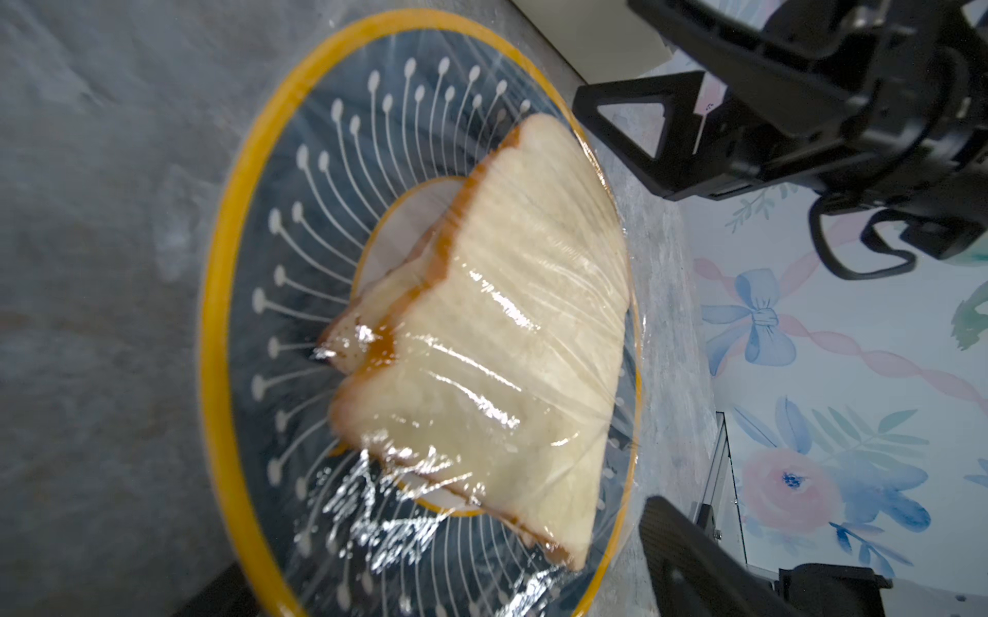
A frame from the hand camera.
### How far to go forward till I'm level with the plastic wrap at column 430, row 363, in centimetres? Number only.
1.6

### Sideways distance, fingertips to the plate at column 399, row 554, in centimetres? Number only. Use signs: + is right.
-2.7

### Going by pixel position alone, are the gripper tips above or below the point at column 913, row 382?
below

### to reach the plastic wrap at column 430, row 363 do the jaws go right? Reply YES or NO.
NO

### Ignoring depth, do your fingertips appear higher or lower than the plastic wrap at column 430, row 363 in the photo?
lower

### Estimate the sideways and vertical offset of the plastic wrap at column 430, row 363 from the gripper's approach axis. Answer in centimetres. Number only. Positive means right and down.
[-1.5, -3.4]

